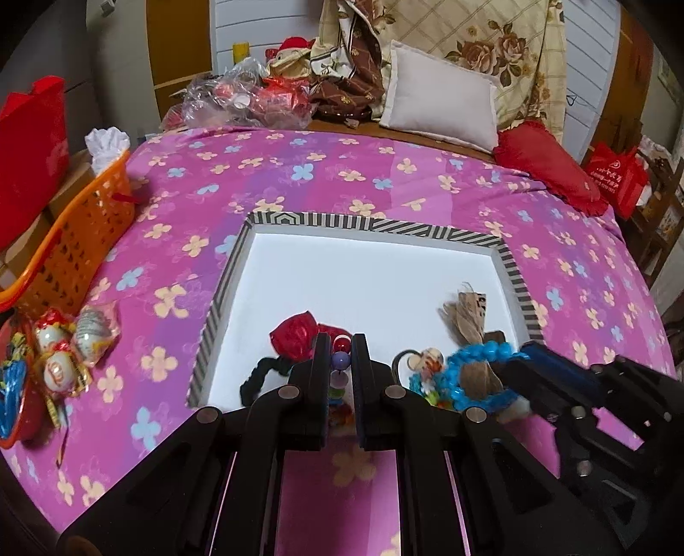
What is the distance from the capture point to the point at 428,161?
0.483 meters

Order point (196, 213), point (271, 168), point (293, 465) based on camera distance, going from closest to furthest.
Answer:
point (293, 465)
point (196, 213)
point (271, 168)

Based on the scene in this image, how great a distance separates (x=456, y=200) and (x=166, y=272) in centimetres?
43.9

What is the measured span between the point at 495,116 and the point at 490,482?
3.368ft

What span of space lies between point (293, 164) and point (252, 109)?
0.371 m

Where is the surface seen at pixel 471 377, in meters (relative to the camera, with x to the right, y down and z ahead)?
(0.115, 0.083, 0.196)

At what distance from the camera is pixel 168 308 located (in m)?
0.247

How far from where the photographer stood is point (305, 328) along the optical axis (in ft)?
0.761

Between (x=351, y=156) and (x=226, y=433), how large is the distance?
50.9cm

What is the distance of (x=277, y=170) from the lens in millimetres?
430

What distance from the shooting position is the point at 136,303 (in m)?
0.246

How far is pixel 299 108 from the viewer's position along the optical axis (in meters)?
0.636

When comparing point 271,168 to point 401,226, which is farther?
point 271,168

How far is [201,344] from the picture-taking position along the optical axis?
0.194 meters

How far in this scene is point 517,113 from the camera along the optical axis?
670 millimetres

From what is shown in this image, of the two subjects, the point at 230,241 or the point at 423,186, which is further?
the point at 423,186

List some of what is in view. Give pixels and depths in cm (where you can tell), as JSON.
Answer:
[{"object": "plastic bag", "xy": [240, 94], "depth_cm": 61.7}, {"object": "multicoloured bead bracelet", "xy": [341, 362]}, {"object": "orange basket", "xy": [73, 240]}, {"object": "blue bead bracelet", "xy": [479, 355]}]

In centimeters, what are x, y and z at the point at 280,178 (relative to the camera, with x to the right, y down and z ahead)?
(-9.8, -17.2, 41.5)
